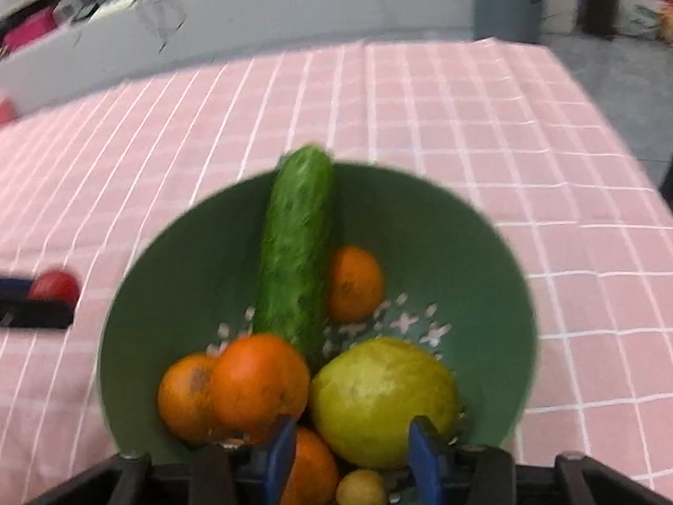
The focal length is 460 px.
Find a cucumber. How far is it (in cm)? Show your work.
Pixel: (296, 254)
Edge pixels: (260, 250), (333, 257)
Apparent size = sqrt((333 - 260)^2 + (257 - 250)^2) = 73 px
True size: about 3.7 cm
Distance from the camera = focal length * true size / apparent size = 460 * 3.7 / 73 = 23.3 cm
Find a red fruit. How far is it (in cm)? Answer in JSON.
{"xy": [55, 286], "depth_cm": 19.0}
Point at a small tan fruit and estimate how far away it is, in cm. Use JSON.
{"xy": [362, 494], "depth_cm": 18.4}
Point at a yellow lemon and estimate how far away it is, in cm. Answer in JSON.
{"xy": [385, 395], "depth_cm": 18.3}
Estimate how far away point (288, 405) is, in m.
0.18
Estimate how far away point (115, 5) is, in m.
1.30
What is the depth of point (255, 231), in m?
0.26
